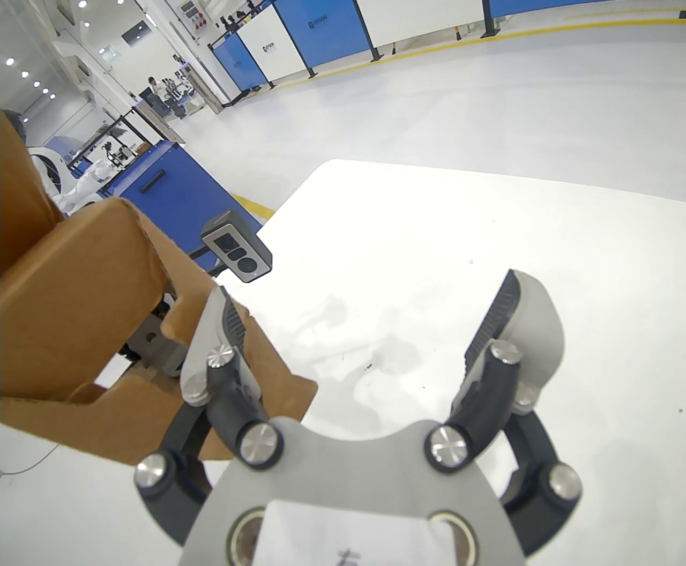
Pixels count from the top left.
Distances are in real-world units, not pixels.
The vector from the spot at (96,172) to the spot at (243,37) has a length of 3.95 meters.
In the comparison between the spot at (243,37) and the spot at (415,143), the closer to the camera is the spot at (415,143).
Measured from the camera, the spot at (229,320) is 0.10 meters away.
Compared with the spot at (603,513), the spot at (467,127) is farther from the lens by 1.51 meters.
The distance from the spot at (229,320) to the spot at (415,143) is 2.04 meters.
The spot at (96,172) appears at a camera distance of 1.67 meters.
